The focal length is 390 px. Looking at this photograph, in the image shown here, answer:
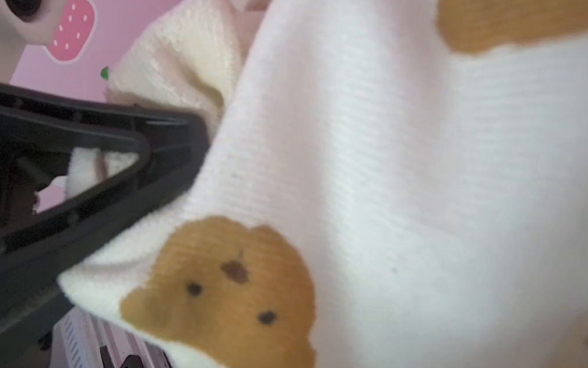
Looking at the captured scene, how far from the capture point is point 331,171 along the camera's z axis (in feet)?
0.239

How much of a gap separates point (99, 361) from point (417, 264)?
0.439 metres

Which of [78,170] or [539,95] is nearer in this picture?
[539,95]

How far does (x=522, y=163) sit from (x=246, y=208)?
0.043m

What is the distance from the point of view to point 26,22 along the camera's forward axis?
0.129 m

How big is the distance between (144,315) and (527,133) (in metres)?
0.070

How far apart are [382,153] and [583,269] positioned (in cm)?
3.7

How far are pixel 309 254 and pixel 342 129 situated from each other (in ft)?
0.071

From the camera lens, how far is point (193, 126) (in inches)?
3.40

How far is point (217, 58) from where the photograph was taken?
8.7 cm

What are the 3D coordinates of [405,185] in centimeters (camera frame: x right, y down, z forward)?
(1.7, 0.0, 7.1)

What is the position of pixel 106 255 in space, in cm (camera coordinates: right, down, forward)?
(-4.0, 1.4, 7.7)

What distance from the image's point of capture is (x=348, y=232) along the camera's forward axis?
74 mm

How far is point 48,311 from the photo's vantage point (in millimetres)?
89

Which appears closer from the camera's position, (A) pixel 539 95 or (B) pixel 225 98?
(A) pixel 539 95

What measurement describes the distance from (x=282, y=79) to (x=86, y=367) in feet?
1.535

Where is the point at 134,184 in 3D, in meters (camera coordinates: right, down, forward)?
(-0.034, 0.000, 0.079)

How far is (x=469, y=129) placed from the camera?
0.230ft

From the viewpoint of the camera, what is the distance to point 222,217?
0.070 metres

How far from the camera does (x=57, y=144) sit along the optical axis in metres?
0.092
